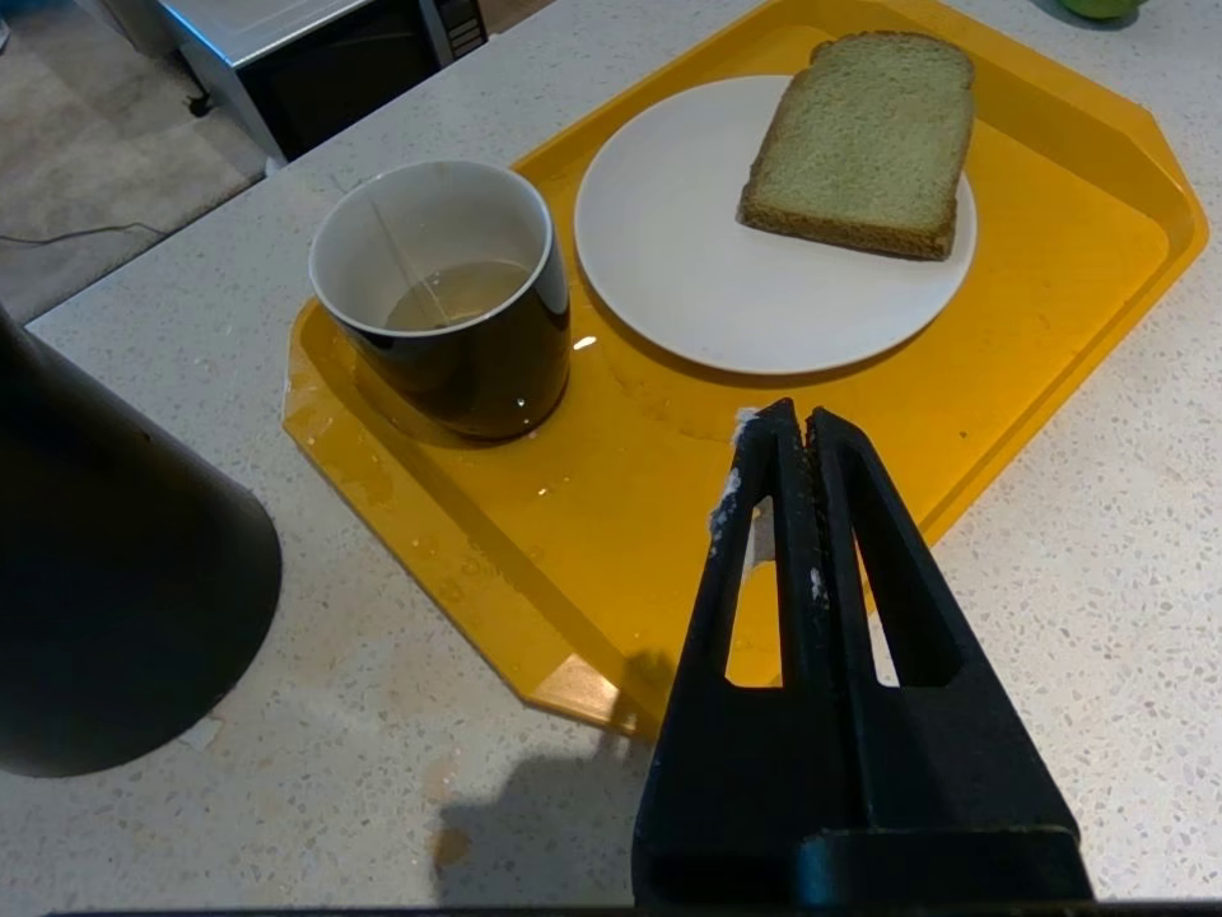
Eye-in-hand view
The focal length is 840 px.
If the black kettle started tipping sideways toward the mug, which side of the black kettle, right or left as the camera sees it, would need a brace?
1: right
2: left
1
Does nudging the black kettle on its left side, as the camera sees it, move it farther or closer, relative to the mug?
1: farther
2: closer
2
